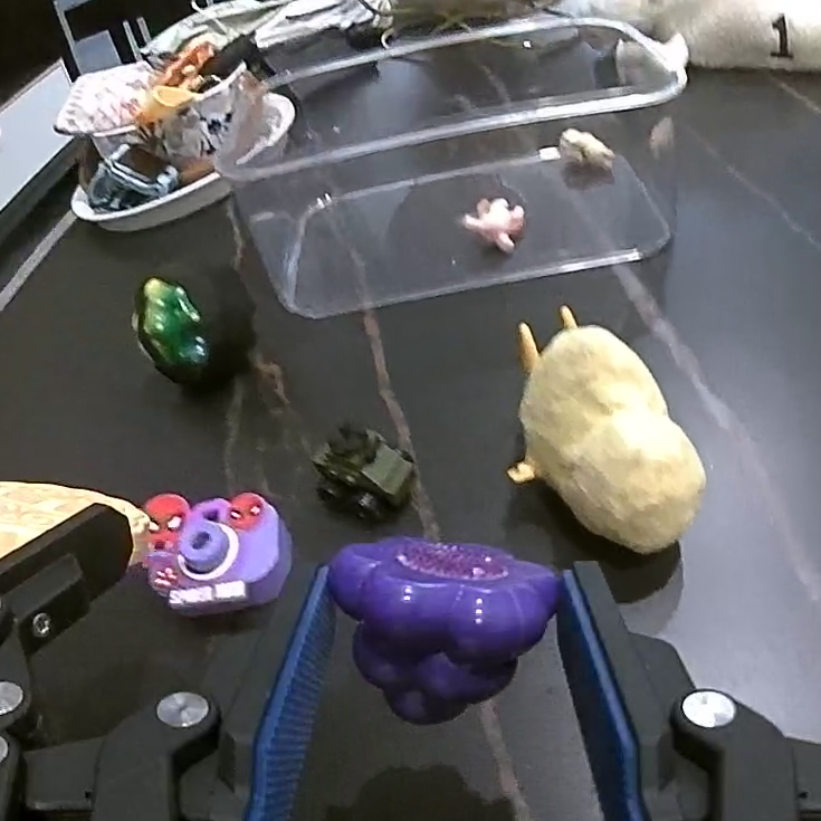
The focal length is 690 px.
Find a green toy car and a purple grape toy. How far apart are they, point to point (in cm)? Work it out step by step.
Green toy car: at (365, 467), depth ≈ 25.5 cm
Purple grape toy: at (444, 607), depth ≈ 10.2 cm
Offset across the image ≈ 3.0 cm
Depth offset = 25.5 - 10.2 = 15.3 cm
Distance = √(offset across the image² + depth offset²) = √(3.0² + 15.3²) = 15.6 cm
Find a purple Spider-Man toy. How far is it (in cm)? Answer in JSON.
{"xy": [215, 551], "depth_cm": 23.5}
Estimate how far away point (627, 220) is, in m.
0.335
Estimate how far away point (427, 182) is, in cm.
30.6
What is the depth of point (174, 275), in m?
0.309
